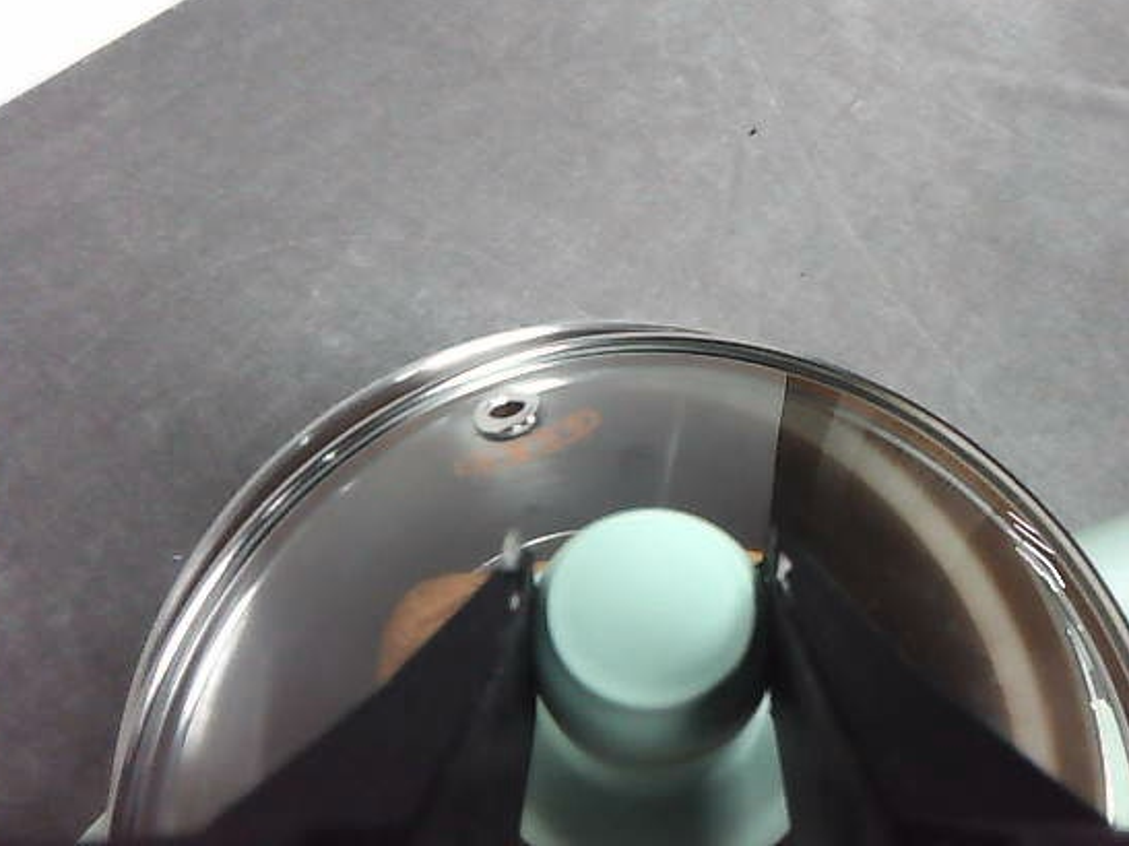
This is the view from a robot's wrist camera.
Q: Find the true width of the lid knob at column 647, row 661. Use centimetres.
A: 2.5 centimetres
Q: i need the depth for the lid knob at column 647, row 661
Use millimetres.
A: 105 millimetres
